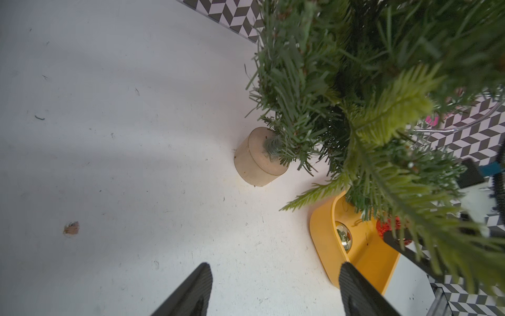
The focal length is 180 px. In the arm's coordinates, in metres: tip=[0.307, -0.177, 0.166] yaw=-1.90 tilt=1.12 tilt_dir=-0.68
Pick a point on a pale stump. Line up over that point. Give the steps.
Pale stump: pixel (256, 158)
Where the gripper would land: (188, 273)
Error right in the image ≈ 0.053 m
Error up in the image ≈ 0.136 m
Image right, in the arm's axes = (cos(yaw), sin(yaw)) = (cos(-1.90), sin(-1.90)) = (-0.323, -0.946)
Image up, in the arm's axes = (-sin(yaw), cos(yaw)) = (0.946, -0.323)
Move = error right × image right + error up × image up = 0.053 × (-0.323, -0.946) + 0.136 × (0.946, -0.323) = (0.112, -0.094) m
Goal = tip + move = (0.307, -0.177) + (0.112, -0.094) = (0.419, -0.271) m
Distance to move = √(0.112² + (-0.094)²) = 0.146 m
Lined up before the move (within 0.02 m)? 0.146 ≥ 0.02, so no
